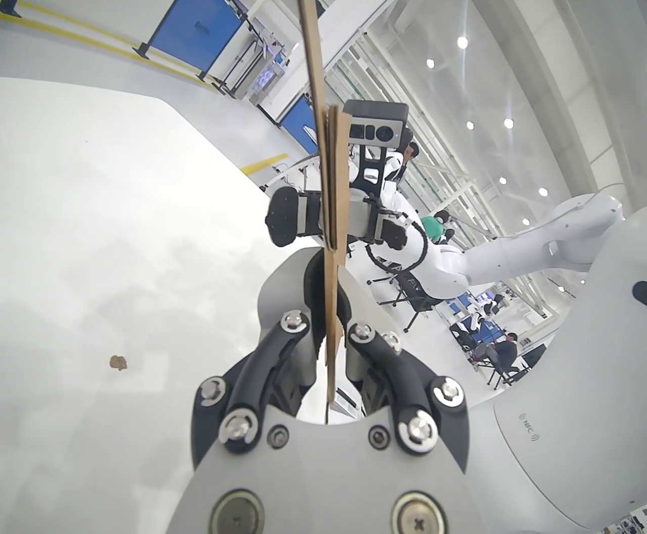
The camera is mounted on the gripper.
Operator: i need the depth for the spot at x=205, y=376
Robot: 23.5 centimetres
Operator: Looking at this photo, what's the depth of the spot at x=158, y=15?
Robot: 206.2 centimetres
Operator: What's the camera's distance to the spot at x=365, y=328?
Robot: 8.9 centimetres
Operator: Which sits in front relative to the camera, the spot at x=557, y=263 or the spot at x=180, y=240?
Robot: The spot at x=180, y=240
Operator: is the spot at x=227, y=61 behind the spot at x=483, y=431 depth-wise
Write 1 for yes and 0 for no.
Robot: 1
